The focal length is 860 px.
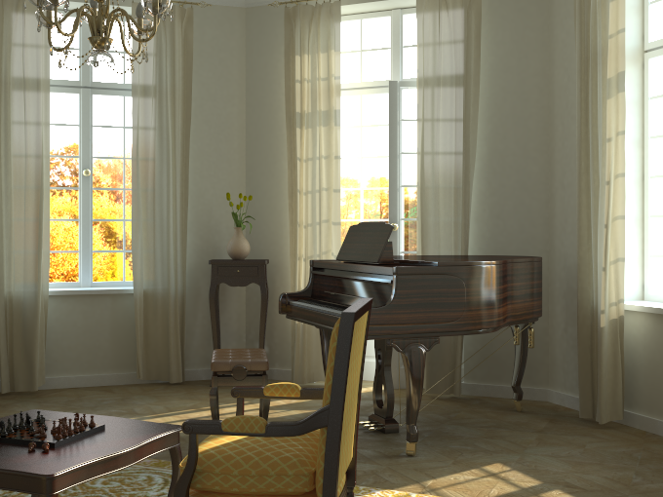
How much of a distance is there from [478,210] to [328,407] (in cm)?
455

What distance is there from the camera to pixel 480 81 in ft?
23.7

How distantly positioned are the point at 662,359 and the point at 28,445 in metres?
4.21

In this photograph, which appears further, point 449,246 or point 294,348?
point 294,348

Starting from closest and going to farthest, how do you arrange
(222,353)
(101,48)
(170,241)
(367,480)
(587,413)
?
(101,48)
(367,480)
(222,353)
(587,413)
(170,241)

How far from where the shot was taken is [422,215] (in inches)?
282

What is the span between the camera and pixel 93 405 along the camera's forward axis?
6.78 m

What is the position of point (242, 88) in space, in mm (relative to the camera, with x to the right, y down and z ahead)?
(-842, -1513, 8114)

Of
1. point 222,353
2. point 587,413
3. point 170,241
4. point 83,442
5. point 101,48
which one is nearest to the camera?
point 83,442

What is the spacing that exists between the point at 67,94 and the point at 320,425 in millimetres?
5770

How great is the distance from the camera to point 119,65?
7998 mm

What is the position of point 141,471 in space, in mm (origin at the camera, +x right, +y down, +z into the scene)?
(-1075, 1262, 4899)

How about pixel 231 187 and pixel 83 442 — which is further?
pixel 231 187

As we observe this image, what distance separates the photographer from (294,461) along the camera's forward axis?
306 cm

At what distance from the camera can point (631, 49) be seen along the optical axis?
21.0 ft

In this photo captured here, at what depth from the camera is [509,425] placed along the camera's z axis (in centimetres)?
616

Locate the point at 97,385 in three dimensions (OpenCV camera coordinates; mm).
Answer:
(-2081, 1215, 7645)

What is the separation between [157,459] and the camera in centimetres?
515

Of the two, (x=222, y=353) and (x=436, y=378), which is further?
(x=436, y=378)

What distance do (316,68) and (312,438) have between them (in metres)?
4.88

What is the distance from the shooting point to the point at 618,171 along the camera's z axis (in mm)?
5996

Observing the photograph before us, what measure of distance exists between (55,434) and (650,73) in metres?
4.93

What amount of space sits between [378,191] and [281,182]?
90 cm
